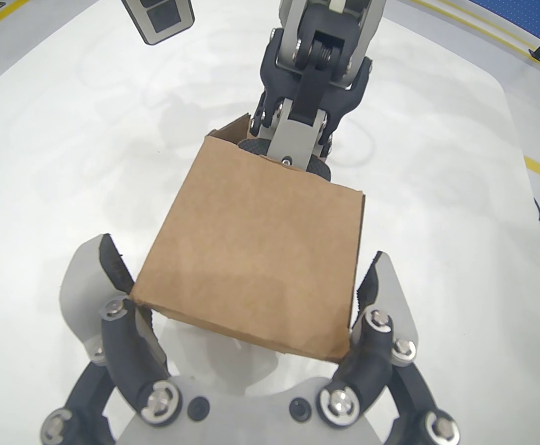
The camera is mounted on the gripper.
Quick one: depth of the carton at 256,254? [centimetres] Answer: 9
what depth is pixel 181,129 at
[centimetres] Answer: 21
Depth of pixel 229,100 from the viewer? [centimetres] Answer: 24
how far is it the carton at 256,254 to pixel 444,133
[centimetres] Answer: 33
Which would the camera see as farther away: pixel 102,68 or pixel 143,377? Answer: pixel 102,68
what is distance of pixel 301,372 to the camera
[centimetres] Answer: 15
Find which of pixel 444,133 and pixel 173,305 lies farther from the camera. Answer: pixel 444,133
